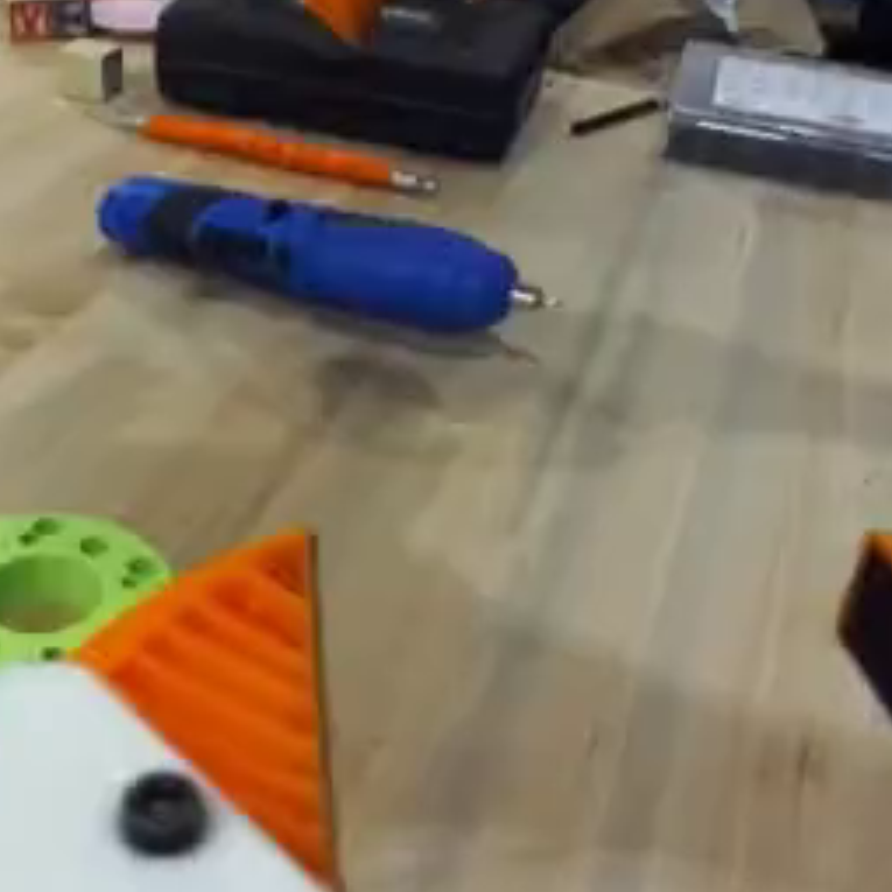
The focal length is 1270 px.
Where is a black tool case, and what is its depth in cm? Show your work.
Position in the image: (432, 89)
Edges: (158, 22), (537, 87)
Span in pixels = √((537 - 158)² + (87 - 22)²) = 385 px
Physical span ≈ 24.0 cm
Depth = focal length · physical span / span in pixels = 1270 · 24.0 / 385 = 79.2 cm
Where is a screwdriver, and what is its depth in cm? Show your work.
Position in the image: (379, 267)
Edges: (103, 206), (551, 305)
Span in pixels = √((551 - 103)² + (305 - 206)²) = 459 px
Physical span ≈ 22.4 cm
Depth = focal length · physical span / span in pixels = 1270 · 22.4 / 459 = 62.0 cm
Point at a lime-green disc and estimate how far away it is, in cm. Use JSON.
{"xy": [12, 592], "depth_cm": 41.1}
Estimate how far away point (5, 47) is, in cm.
90.2
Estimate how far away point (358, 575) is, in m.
0.449
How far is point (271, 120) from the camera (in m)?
0.812
